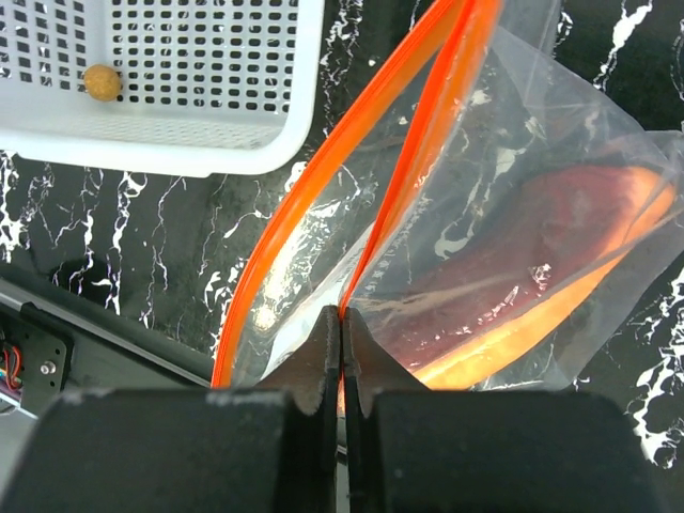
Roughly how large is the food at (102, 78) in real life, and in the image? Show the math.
Physical size ≈ 2.7 cm
Endpoints: (102, 65), (102, 100)
Size in the image = 100 - 65 = 35 px
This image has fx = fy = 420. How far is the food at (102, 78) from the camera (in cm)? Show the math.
Depth = focal length × physical size / size in the image = 420 × 2.7 / 35 = 32.4 cm
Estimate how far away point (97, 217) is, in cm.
39.5
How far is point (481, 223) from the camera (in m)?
0.312
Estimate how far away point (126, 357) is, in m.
0.419
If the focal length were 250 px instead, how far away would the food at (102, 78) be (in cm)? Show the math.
Depth = focal length × physical size / size in the image = 250 × 2.7 / 35 = 19.3 cm
